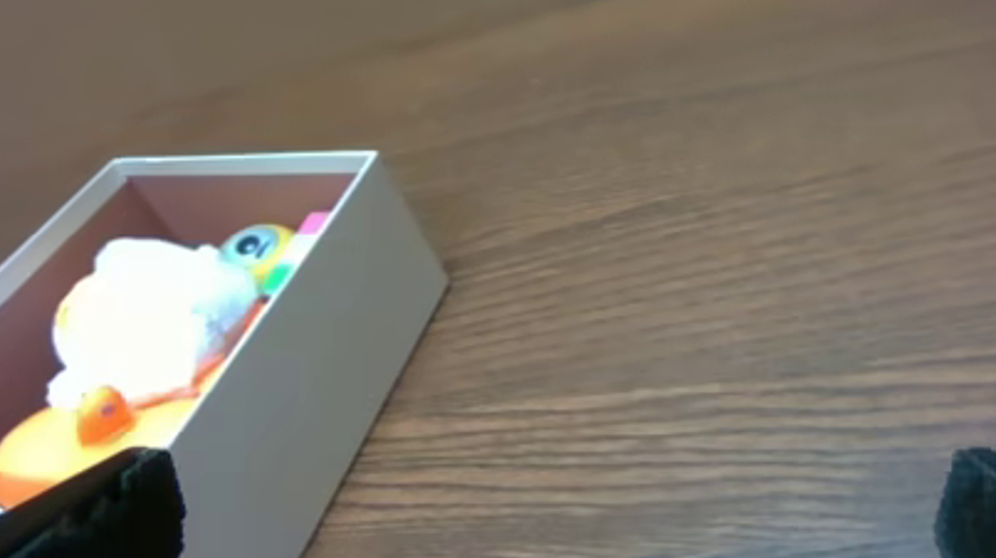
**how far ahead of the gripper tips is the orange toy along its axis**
around 18.8 cm

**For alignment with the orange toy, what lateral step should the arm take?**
left 20.7 cm

